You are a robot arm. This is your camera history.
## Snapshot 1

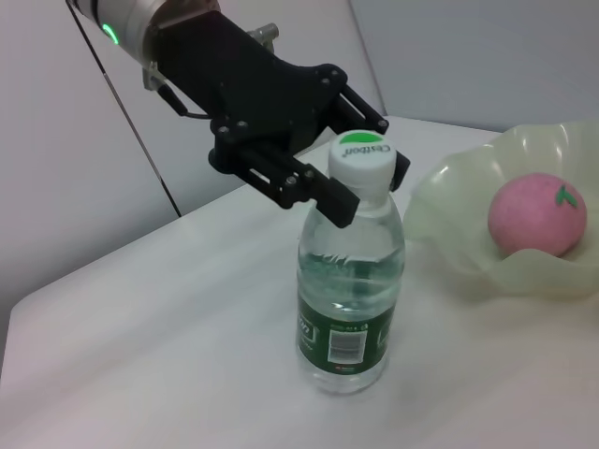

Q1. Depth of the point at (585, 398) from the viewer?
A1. 305 mm

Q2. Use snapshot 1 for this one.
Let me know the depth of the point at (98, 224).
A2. 790 mm

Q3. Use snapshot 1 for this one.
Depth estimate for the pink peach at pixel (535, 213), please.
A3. 390 mm

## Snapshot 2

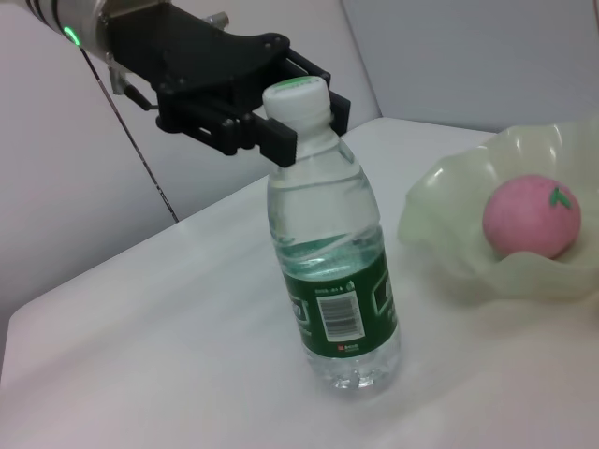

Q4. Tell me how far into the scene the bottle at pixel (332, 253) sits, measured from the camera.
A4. 304 mm

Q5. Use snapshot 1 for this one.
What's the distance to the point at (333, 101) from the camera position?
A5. 308 mm

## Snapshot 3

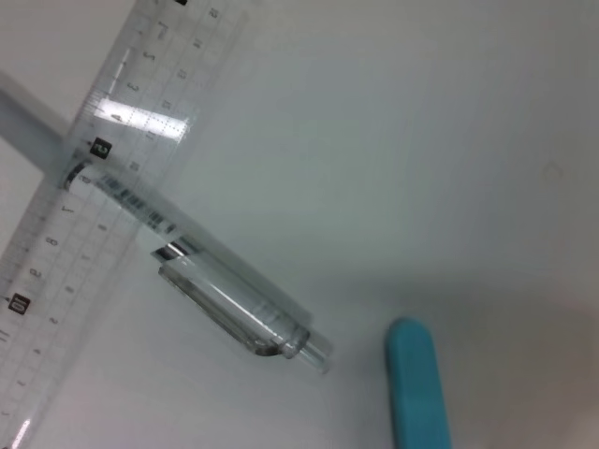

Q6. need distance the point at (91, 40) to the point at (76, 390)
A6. 106 mm

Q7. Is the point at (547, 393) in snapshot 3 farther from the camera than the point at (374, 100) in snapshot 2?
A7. No

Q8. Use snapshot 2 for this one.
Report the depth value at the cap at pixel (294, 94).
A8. 283 mm

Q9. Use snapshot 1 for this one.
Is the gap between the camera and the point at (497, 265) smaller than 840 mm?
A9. Yes

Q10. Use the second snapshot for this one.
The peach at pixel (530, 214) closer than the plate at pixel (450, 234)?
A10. Yes

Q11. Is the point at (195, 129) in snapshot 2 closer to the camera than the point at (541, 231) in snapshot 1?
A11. Yes

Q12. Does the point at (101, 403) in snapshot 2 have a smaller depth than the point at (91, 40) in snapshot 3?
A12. No

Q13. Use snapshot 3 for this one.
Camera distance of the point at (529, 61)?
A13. 201 mm

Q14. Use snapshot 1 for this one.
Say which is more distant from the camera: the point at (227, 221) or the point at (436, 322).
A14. The point at (227, 221)

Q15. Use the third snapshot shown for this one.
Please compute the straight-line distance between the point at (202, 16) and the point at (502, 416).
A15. 163 mm

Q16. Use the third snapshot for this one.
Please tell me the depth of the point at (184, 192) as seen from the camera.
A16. 178 mm

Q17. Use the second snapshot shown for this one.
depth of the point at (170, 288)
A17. 625 mm

